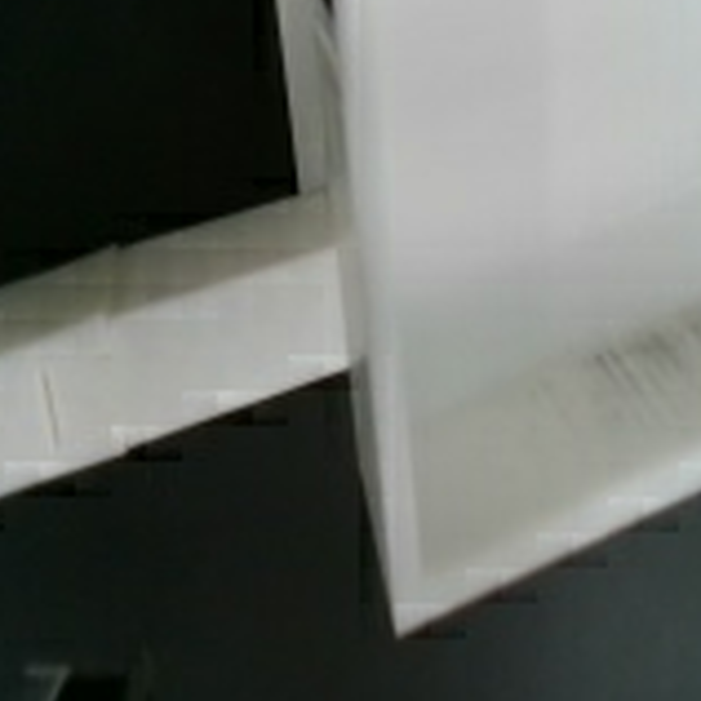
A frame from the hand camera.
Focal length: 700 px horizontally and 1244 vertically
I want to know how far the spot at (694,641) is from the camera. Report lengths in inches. I'd say 10.9 inches.
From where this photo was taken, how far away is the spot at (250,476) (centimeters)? The camera is 22.3 centimeters from the spot at (250,476).
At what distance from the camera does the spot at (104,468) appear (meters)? The camera is 0.213 meters from the spot at (104,468).
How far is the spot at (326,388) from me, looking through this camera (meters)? Its depth is about 0.220 meters.
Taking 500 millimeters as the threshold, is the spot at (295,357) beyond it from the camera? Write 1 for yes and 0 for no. 0
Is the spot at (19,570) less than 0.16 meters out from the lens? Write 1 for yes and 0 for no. 0
